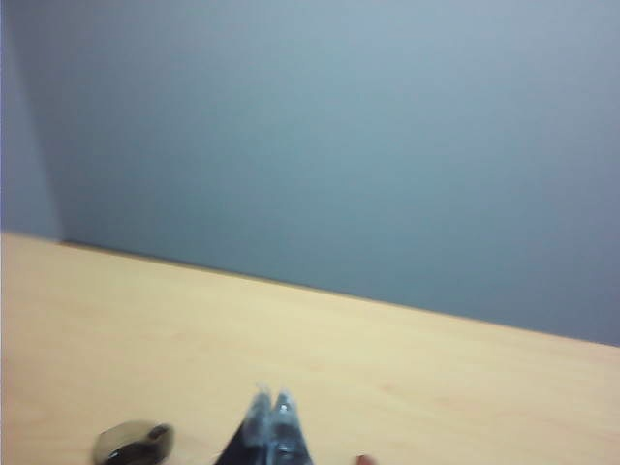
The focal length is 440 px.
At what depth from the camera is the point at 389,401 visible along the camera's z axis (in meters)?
0.527

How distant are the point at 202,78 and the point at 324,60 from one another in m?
0.202

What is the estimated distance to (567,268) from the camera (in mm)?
617

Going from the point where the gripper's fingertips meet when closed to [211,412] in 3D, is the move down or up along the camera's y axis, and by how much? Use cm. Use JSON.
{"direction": "down", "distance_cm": 17.1}

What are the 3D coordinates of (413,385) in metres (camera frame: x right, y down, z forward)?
(0.122, 0.193, 0.553)

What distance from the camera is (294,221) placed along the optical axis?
0.735 meters

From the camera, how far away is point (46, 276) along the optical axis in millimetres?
802

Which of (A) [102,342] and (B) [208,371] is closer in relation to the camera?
(B) [208,371]

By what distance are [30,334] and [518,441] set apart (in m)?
0.656

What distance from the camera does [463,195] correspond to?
625 millimetres

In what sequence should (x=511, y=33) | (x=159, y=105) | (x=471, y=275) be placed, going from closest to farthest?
(x=511, y=33) → (x=471, y=275) → (x=159, y=105)

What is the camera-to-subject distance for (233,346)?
2.038 feet

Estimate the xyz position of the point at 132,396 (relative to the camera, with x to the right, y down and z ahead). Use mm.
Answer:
(-220, 199, 531)

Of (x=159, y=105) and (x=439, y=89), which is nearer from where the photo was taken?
(x=439, y=89)

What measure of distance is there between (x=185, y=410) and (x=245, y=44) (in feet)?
1.648

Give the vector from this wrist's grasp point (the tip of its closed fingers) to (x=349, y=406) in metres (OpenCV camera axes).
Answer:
(0.048, 0.169, 0.423)

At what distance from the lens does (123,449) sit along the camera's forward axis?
0.404m

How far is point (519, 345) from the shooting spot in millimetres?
630

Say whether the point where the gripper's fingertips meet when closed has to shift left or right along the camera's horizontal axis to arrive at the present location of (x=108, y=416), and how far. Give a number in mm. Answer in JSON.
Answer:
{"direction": "left", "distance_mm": 226}

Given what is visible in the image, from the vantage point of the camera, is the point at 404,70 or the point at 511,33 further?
the point at 404,70

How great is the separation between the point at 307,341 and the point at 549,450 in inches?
12.45

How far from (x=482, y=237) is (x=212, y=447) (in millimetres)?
447

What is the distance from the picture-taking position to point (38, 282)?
0.783 meters

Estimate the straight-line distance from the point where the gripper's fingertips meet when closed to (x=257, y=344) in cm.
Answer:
55.0

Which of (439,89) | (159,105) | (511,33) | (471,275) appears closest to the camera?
(511,33)

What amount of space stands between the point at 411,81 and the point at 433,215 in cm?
19.3

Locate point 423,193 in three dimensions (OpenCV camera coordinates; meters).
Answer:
(0.158, -0.055, 0.643)
